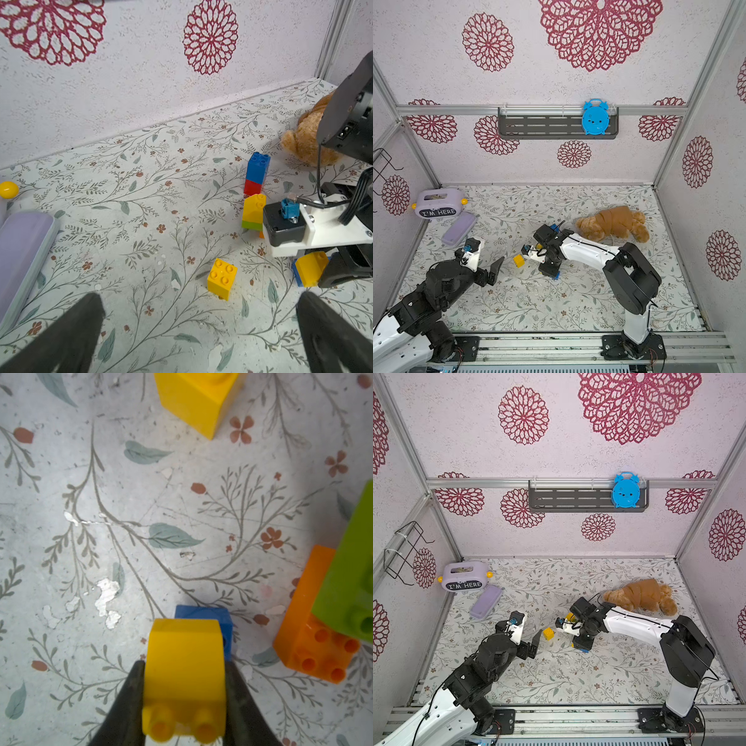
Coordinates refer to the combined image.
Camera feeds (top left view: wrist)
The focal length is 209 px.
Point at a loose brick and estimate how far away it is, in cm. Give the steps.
Position in the image: (221, 277)
Edges: (216, 295), (226, 262)
Size in the image = sqrt((226 - 216)^2 + (295 - 262)^2) = 34 px
Actual size: about 4.5 cm
Depth = focal length * actual size / size in the image = 209 * 4.5 / 34 = 27.7 cm
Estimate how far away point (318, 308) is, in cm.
8.1
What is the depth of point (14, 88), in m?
0.436
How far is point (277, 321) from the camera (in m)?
0.271
